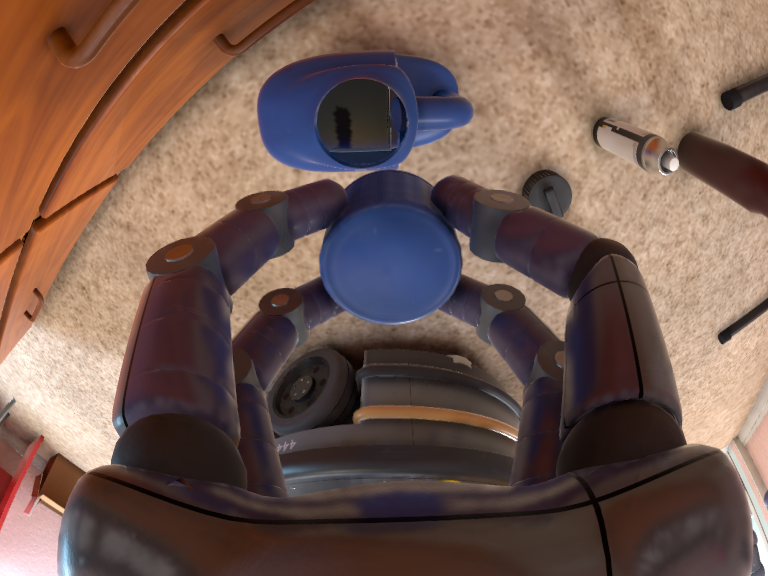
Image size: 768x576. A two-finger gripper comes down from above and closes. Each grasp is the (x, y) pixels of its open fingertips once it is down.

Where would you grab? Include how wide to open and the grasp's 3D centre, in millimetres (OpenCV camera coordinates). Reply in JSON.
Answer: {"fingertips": [[655, 125], [656, 183]], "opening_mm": 70, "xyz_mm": [305, -148, 295]}

